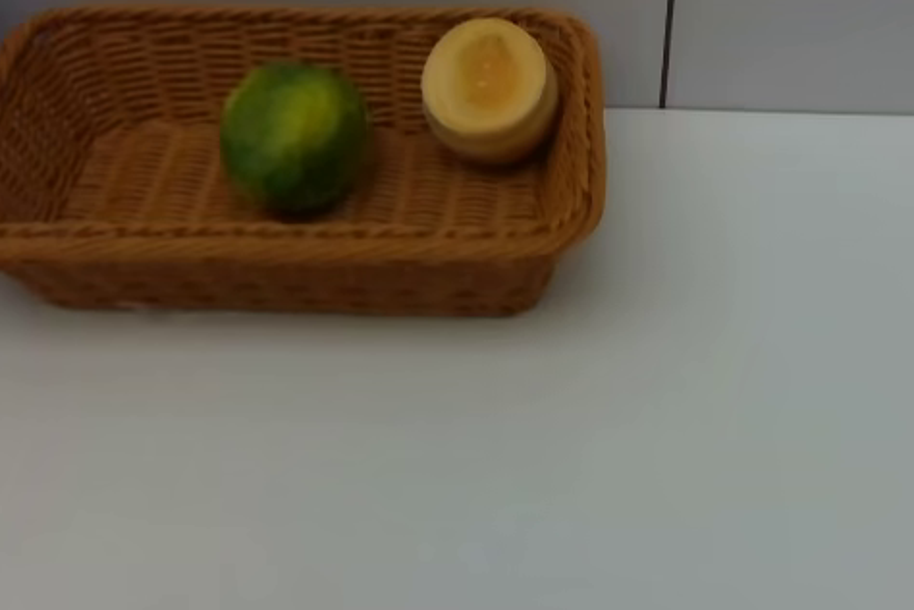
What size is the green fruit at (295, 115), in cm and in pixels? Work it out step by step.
Actual size ≈ 7.1 cm
Opposite edges: (295, 62), (295, 213)
Size in the image = 213 − 62 = 151 px
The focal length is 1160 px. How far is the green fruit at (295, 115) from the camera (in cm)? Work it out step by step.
Depth = focal length × actual size ÷ size in the image = 1160 × 7.1 ÷ 151 = 54.5 cm
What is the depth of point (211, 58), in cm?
60.8
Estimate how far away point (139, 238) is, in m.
0.473
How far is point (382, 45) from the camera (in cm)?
60.3
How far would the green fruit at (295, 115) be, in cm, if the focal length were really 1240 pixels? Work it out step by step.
Depth = focal length × actual size ÷ size in the image = 1240 × 7.1 ÷ 151 = 58.3 cm
